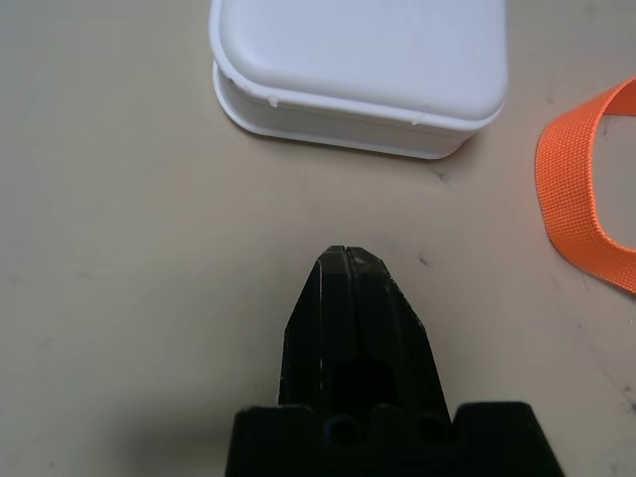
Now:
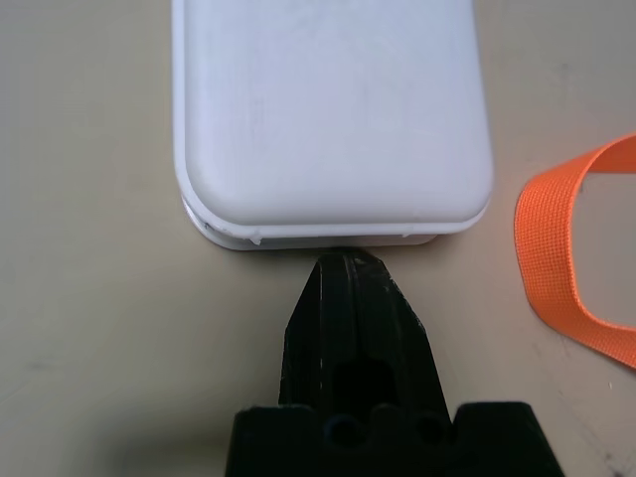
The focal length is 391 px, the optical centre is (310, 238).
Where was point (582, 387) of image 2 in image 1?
[601, 321]
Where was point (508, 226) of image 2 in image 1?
[527, 162]
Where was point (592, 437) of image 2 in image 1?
[610, 369]
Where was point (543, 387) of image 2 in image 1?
[560, 319]
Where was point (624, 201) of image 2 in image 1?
out of view
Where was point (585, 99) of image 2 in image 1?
[614, 36]
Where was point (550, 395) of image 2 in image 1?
[567, 327]
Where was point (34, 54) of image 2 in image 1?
out of view
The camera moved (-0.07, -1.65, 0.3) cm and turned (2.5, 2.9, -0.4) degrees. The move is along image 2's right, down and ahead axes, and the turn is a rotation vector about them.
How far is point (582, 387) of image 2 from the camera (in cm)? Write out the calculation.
Same point in image 1: (601, 321)
Lens distortion: too large to triangulate
Estimated depth ≈ 13.2 cm
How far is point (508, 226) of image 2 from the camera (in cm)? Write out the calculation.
Same point in image 1: (527, 162)
Lens distortion: small
With the camera's turn undone = (527, 162) rotated by (-2.5, -2.9, 0.4) degrees = (501, 183)
Parallax in y = 183 - 226 = -43 px
Pixels from centre = 183 - 238 = -55 px
Depth = (focal length * move down - pixels from centre * move ahead) / parallax = (391 * (-1.65) - (-55) * 0.3) / (-43) = (-645.15 - (-16.5)) / (-43) = -628.65 / (-43) = 14.6 cm
